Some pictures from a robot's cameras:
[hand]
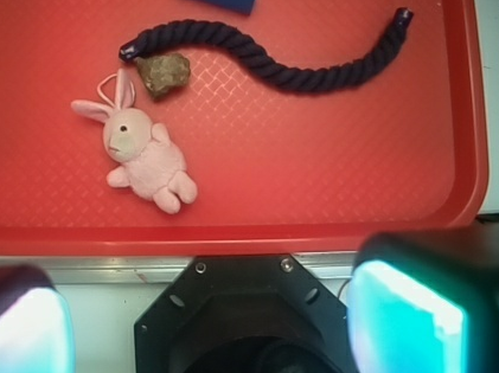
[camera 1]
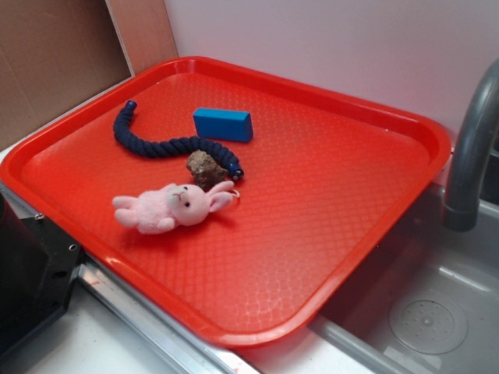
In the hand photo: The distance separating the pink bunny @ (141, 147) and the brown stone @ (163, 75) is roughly 5.3 cm.
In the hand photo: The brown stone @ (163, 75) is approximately 3.4 cm in width.
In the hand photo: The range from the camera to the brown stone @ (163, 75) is 26.7 cm.
